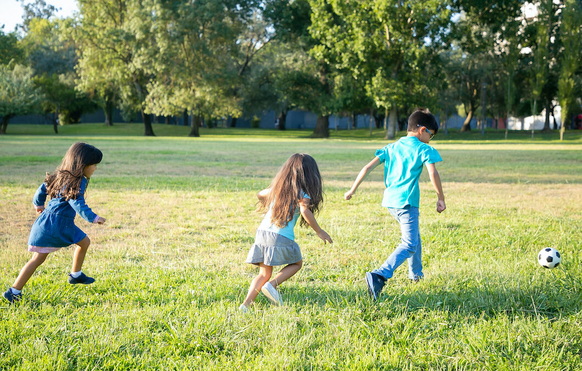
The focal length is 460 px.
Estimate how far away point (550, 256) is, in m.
3.986
